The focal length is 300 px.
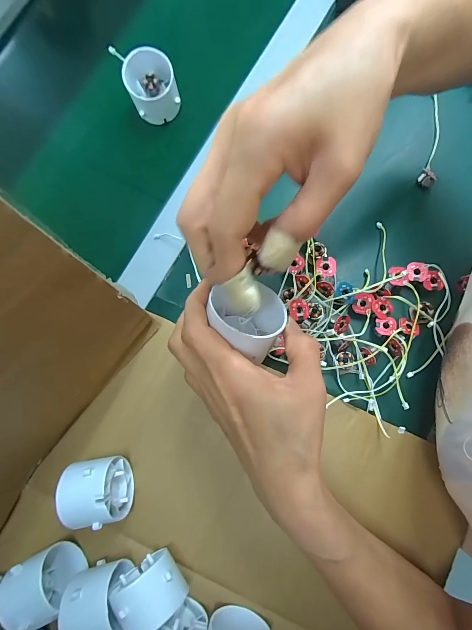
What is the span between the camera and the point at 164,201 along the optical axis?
0.36 m

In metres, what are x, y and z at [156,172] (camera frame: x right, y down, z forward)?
(-0.084, -0.148, 0.378)

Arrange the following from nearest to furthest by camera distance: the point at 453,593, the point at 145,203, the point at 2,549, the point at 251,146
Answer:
1. the point at 251,146
2. the point at 453,593
3. the point at 2,549
4. the point at 145,203

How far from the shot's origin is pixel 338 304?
0.29 metres

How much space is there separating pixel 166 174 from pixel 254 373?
0.29 metres

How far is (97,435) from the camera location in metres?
0.27

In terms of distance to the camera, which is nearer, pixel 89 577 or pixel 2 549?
pixel 89 577

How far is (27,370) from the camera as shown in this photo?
0.870 ft

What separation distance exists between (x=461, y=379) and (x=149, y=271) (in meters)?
0.29

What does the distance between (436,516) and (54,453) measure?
0.34 metres

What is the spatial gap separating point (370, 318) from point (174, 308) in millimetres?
190

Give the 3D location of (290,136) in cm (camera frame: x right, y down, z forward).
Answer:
(2.3, -6.6, 13.0)

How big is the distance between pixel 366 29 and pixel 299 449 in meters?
0.19

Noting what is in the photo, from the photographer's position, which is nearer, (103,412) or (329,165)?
(329,165)

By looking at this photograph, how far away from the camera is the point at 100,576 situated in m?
0.20

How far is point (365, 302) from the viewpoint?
11.23 inches

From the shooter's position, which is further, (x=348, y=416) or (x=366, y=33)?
(x=348, y=416)

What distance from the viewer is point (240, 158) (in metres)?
0.13

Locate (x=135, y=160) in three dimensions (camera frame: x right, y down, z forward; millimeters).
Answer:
(-107, -160, 381)

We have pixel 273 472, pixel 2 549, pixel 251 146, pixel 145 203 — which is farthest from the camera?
pixel 145 203

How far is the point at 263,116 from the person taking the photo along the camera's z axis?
0.423ft

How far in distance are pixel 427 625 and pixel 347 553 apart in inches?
2.86

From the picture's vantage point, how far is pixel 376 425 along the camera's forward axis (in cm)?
24.7
